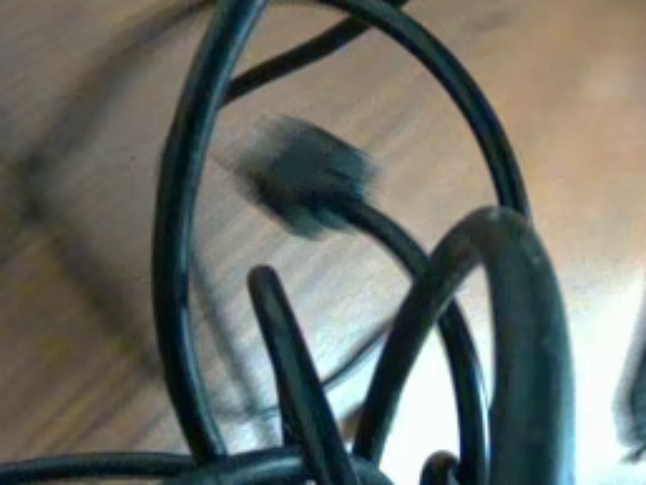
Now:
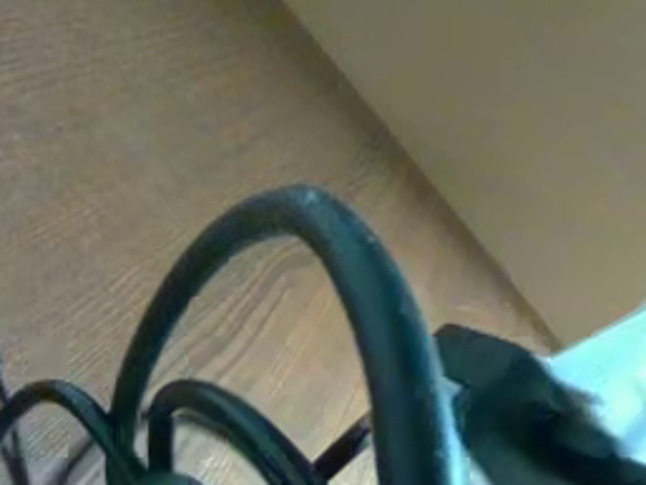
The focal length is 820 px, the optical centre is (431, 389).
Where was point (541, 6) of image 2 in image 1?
out of view
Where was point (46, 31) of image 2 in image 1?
out of view
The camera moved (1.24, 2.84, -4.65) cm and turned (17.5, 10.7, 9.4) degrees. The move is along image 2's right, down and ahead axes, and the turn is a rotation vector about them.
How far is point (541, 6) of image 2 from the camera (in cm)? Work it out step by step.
In image 1: out of view, so can't triangulate
Estimated depth ≈ 81.9 cm
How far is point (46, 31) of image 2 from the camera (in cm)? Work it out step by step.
In image 1: out of view, so can't triangulate
Estimated depth ≈ 45.5 cm
